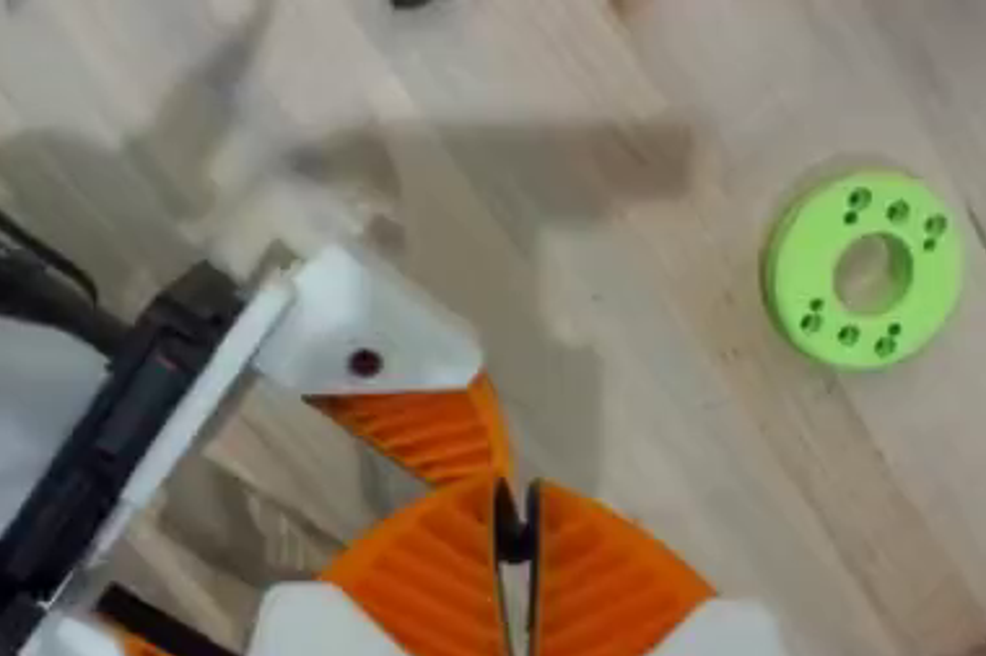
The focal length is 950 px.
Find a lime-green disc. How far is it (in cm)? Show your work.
Pixel: (878, 208)
Endpoints: (791, 342), (936, 197)
Size in the image = sqrt((936 - 791)**2 + (342 - 197)**2) = 205 px
Physical size ~ 8.7 cm
Depth = focal length * physical size / size in the image = 950 * 8.7 / 205 = 40.3 cm
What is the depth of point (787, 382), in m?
0.457
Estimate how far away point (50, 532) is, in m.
0.250
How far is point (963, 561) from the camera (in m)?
0.494
